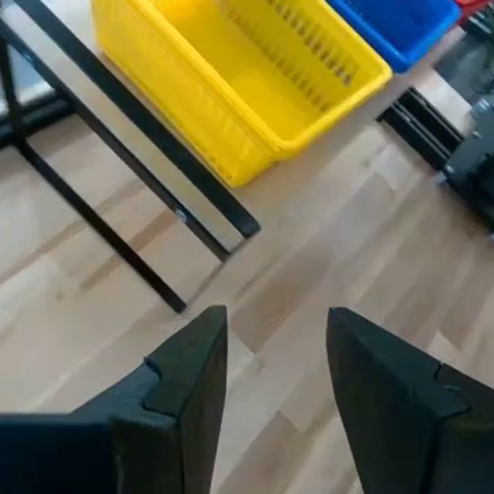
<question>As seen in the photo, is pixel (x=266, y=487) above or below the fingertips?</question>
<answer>below</answer>
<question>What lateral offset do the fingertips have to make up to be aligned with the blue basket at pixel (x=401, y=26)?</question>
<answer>right by 12.5 cm</answer>
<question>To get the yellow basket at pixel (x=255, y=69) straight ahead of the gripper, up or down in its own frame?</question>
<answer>up</answer>
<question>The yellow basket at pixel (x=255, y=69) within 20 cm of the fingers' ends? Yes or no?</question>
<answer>no</answer>
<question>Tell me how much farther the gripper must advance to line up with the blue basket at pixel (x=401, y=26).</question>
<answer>approx. 33.4 cm</answer>
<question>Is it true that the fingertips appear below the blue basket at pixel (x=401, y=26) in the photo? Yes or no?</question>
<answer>yes</answer>
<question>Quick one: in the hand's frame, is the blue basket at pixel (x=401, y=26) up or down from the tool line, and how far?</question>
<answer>up by 10.8 cm</answer>
